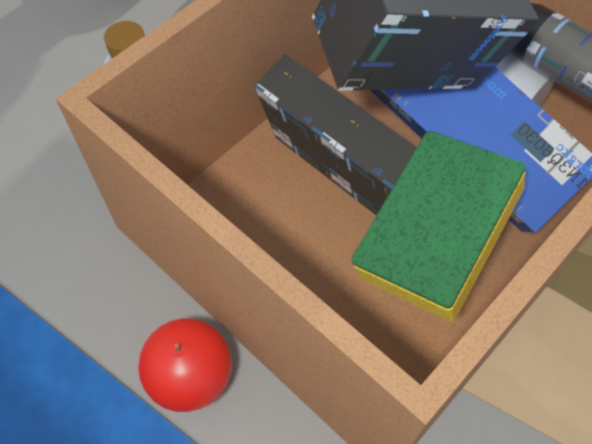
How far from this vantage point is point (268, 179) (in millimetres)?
603

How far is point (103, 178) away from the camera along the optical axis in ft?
1.612

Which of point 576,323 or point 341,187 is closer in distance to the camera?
point 576,323

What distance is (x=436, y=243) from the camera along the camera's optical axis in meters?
0.429

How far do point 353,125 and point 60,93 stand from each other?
1.020ft

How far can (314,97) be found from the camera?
0.527m

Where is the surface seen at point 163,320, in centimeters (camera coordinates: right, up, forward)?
(-10.6, -7.8, 54.0)

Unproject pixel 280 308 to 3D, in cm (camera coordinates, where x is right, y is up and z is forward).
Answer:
(-0.9, -4.9, 38.3)

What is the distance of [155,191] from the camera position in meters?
0.408

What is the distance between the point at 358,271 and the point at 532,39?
0.252m

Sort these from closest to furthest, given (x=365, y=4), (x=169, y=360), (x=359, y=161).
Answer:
(x=365, y=4)
(x=169, y=360)
(x=359, y=161)

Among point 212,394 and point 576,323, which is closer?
point 212,394

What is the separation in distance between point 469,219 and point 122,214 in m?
0.265

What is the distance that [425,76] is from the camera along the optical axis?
1.538 ft

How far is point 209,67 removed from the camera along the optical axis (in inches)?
20.31

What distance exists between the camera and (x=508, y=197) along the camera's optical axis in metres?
0.431

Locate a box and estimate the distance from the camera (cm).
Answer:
[419,41], 42.7 cm

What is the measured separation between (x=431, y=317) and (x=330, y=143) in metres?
0.160
